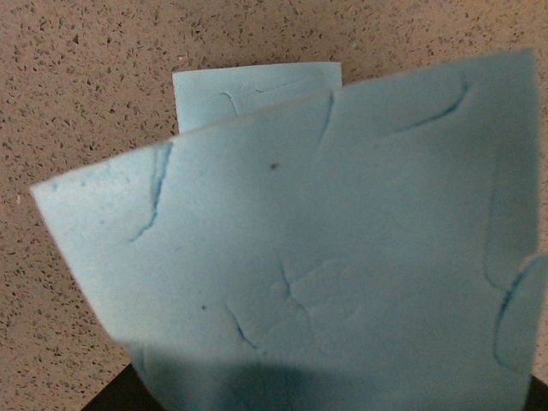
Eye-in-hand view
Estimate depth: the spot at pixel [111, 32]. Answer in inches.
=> 6.7 inches
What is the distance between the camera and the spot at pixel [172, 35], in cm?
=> 17.3 centimeters
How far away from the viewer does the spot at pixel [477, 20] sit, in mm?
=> 184 millimeters
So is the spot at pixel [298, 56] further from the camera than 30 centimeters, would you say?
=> no
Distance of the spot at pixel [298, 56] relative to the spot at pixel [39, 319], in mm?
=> 204 millimeters
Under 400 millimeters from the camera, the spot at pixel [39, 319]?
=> yes
